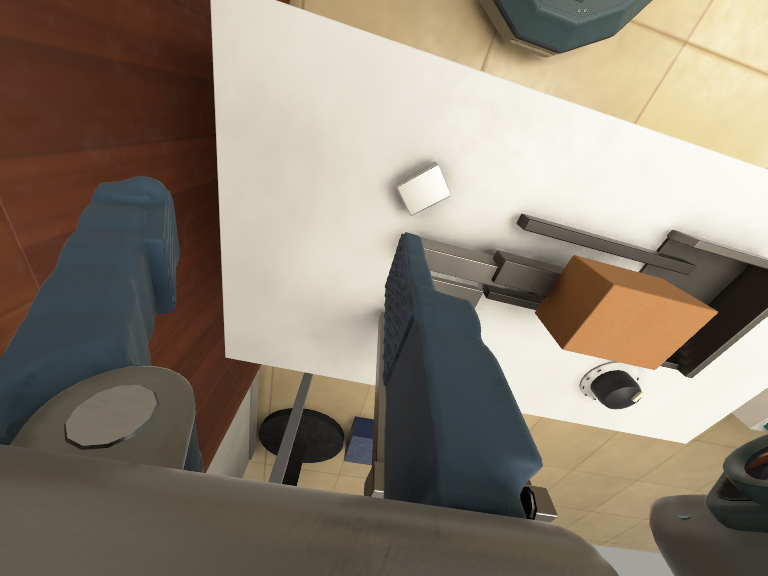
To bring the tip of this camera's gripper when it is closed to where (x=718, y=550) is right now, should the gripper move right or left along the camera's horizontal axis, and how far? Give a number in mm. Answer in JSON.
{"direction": "right", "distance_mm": 56}

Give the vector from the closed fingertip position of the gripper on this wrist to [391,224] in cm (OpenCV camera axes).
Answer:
(0.7, -8.1, 27.9)

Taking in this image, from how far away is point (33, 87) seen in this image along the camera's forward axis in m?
0.297

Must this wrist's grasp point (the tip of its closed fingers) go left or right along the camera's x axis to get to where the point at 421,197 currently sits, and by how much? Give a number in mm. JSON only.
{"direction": "right", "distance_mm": 46}

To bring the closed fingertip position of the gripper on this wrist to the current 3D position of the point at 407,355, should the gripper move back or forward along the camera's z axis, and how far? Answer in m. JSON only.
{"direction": "back", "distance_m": 0.066}

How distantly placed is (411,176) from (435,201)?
0.046 meters

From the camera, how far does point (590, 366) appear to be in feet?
1.874

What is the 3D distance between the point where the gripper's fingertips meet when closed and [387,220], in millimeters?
289

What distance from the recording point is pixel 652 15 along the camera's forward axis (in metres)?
0.870

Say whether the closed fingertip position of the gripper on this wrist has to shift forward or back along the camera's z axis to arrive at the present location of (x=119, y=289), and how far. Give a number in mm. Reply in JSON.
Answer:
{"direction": "back", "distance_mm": 84}

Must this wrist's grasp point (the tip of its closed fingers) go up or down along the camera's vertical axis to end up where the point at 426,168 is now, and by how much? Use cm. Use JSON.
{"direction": "up", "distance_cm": 14.0}

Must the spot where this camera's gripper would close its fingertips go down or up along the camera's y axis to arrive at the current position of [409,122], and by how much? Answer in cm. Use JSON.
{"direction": "up", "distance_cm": 19.4}

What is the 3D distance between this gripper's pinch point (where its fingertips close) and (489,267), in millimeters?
292

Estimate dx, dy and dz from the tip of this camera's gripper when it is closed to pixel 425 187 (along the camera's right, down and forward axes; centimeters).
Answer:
(5.0, -11.7, 22.3)

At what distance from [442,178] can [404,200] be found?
5.5 cm

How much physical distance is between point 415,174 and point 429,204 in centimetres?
4.3

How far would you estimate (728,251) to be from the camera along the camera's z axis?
390mm

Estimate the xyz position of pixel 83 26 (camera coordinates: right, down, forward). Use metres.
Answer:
(-0.352, -0.306, 0.330)

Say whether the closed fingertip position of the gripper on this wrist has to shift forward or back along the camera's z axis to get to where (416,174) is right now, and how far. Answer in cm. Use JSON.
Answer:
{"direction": "forward", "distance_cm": 22.1}

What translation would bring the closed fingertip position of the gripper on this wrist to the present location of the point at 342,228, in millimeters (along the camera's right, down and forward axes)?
(-67, -76, 283)
